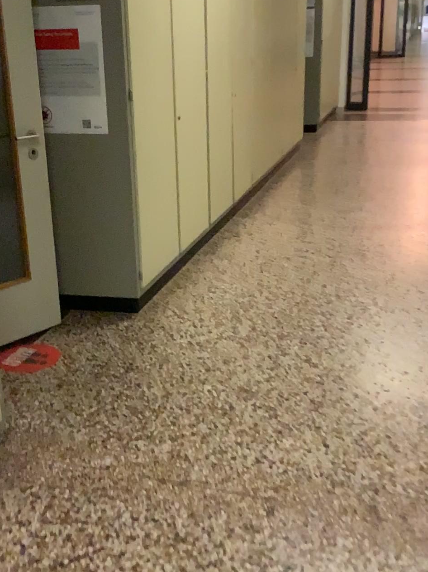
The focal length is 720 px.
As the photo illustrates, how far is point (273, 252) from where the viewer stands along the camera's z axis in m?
4.74

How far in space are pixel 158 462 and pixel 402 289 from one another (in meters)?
2.08

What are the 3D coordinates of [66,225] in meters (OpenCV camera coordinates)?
(-0.76, -0.31, 3.67)

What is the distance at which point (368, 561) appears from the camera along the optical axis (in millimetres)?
2119

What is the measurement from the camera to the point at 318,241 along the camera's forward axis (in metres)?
4.92

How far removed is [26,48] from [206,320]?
62.7 inches

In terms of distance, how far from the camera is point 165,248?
4.11 m

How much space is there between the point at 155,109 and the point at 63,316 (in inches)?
46.6

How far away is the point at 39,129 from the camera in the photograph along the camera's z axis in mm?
3323

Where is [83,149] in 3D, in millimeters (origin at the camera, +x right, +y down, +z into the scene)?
(-645, -673, 3512)

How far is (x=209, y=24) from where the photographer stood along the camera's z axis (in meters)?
4.50

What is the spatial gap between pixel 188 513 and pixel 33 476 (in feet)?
1.87

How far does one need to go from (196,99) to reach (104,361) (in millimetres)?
1868

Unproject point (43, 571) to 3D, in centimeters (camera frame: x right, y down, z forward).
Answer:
(-49, 81, 206)

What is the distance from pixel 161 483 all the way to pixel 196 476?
12 cm

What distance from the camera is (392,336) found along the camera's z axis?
353 cm

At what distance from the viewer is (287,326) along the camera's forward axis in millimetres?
3658

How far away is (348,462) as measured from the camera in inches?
101
